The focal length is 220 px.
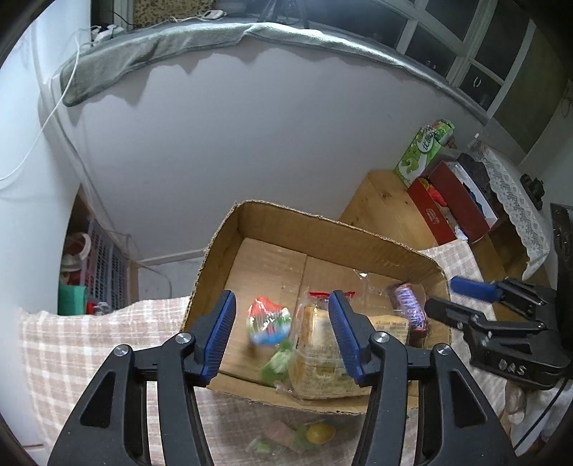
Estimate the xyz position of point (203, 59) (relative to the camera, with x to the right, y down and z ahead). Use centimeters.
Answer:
(-15.4, -34.7, 30.4)

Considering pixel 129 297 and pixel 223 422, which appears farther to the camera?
pixel 129 297

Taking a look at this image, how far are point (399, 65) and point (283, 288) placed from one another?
2.004 ft

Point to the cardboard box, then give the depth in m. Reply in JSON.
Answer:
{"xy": [272, 219], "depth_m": 0.226}

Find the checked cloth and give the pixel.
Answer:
(82, 337)

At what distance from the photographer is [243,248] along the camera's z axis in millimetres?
248

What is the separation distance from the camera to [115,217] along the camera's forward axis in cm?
57.4

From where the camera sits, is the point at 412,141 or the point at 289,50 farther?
the point at 412,141

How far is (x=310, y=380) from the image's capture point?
15.2 cm

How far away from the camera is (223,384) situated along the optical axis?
0.144 m

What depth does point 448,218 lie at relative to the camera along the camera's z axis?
0.633 metres

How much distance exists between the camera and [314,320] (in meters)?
0.158

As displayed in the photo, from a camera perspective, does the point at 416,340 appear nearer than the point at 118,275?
Yes

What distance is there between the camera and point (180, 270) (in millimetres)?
919

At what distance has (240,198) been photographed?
714mm

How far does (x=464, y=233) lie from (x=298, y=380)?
0.797m

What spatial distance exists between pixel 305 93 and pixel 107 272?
0.802 meters

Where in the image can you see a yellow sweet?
(319, 432)

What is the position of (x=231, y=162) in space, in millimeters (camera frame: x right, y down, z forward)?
(-141, -208, 570)

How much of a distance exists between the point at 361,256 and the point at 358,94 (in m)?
0.473
